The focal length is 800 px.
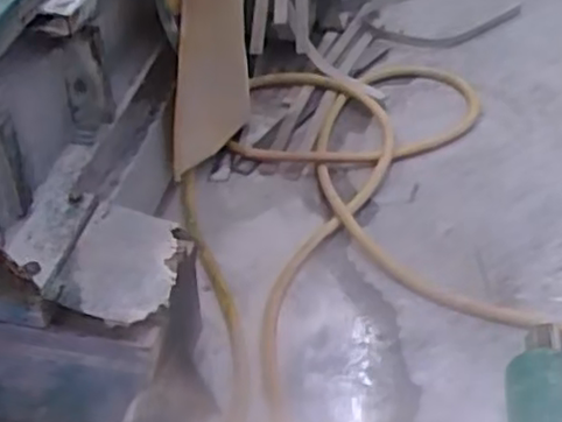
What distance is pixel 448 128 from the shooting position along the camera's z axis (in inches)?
88.15

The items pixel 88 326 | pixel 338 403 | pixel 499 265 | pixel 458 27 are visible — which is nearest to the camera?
pixel 88 326

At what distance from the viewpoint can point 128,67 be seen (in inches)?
66.54

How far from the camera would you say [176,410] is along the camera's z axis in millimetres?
1401

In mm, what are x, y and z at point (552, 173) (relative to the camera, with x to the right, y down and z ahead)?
(692, -96, 2087)

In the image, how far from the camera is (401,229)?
2002mm

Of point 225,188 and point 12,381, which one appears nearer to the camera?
point 12,381

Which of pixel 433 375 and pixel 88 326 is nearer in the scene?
pixel 88 326

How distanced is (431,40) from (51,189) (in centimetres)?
165.0

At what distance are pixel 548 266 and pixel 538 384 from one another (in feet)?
3.466

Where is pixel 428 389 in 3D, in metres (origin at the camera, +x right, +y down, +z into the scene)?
(0.299, 0.364, 1.636)

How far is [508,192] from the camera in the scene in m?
2.066

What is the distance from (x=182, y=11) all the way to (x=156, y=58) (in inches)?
4.70

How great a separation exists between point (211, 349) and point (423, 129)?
932 mm

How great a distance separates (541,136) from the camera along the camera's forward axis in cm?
219.6

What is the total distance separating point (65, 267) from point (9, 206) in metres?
0.143

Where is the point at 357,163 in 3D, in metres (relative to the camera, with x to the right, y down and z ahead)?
(0.199, -0.123, 2.110)

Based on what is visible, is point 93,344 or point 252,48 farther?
point 252,48

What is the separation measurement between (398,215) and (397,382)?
508 mm

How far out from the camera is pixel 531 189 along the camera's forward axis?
6.774ft

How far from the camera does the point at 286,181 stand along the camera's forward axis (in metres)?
2.140

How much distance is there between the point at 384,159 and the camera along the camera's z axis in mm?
2137

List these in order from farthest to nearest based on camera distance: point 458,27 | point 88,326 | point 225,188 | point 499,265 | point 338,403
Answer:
1. point 458,27
2. point 225,188
3. point 499,265
4. point 338,403
5. point 88,326
